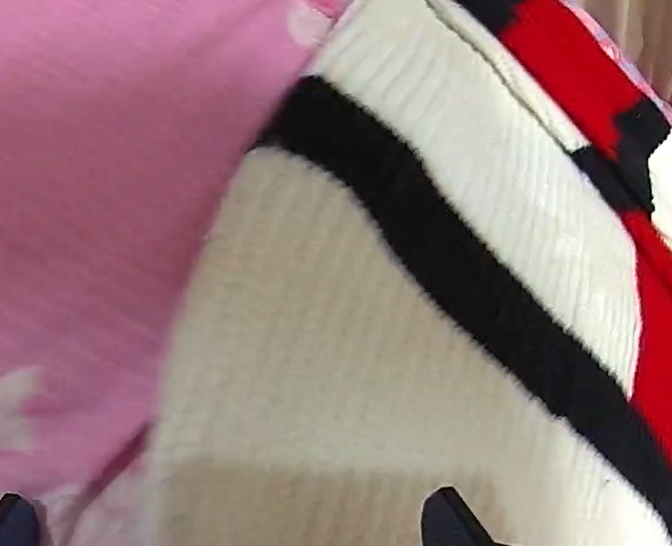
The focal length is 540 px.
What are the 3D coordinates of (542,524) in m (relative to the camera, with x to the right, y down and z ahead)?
(0.084, 0.092, 0.182)

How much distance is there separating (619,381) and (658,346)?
0.222 ft

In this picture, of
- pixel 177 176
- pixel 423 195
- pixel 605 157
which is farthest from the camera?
pixel 605 157

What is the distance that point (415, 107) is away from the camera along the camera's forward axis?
219 mm

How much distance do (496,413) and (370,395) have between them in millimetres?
57

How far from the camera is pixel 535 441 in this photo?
0.631 ft

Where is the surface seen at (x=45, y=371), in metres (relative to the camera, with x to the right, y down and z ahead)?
(-0.068, 0.022, 0.113)

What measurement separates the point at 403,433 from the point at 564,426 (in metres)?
0.092

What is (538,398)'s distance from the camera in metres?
0.201

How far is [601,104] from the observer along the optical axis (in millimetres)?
313

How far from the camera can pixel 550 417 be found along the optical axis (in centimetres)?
20.2

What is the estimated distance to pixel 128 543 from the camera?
0.348 ft

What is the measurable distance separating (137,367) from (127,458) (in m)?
0.023

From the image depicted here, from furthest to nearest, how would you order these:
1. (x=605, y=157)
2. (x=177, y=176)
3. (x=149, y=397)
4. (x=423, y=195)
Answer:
(x=605, y=157)
(x=423, y=195)
(x=177, y=176)
(x=149, y=397)

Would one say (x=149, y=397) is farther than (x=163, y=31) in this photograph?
No

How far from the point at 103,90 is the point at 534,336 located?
18.4 cm

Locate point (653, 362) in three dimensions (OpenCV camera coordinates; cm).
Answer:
(18.9, 4.4, 27.5)

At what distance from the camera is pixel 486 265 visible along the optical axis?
0.207m

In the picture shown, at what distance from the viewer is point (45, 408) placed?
0.359ft

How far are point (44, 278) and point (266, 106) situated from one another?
0.343 feet

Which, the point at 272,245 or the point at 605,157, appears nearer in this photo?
the point at 272,245

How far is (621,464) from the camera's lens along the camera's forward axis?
8.95 inches

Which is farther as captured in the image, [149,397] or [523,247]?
[523,247]
